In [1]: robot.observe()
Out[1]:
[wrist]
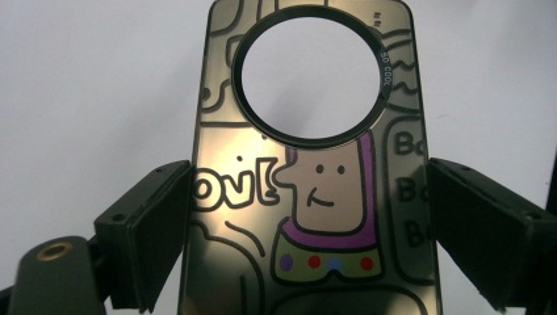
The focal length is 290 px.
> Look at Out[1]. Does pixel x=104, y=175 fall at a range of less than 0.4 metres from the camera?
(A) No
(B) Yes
(B) Yes
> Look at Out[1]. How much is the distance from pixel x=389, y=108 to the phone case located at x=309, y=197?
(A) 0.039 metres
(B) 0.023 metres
(A) 0.039 metres
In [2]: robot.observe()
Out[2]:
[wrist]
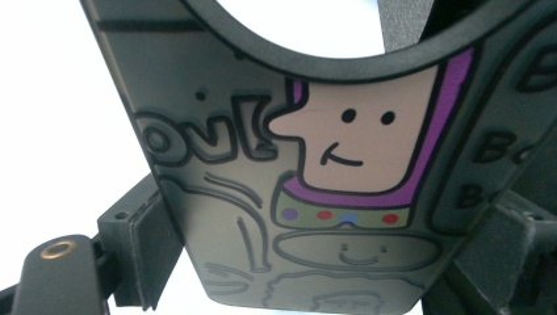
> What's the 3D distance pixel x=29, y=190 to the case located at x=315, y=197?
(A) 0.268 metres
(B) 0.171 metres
(B) 0.171 metres
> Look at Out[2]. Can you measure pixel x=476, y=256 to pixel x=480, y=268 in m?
0.003 metres
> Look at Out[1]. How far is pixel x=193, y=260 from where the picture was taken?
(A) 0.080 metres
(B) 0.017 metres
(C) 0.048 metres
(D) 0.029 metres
(A) 0.080 metres
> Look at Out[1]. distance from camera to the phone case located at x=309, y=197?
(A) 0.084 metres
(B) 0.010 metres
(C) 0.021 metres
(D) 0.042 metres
(A) 0.084 metres
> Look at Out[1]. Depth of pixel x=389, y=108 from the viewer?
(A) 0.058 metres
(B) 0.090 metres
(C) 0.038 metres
(B) 0.090 metres
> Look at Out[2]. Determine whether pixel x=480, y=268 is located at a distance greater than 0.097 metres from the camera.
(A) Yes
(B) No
(B) No
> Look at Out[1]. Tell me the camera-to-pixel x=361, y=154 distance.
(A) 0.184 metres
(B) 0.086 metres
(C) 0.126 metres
(B) 0.086 metres
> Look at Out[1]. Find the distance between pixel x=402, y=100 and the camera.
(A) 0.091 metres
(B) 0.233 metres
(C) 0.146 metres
(A) 0.091 metres
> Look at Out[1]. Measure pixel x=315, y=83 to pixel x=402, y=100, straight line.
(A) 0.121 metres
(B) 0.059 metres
(A) 0.121 metres
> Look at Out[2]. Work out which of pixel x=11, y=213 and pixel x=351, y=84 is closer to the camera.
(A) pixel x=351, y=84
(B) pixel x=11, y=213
(A) pixel x=351, y=84
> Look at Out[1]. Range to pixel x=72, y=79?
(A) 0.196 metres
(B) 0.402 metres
(A) 0.196 metres
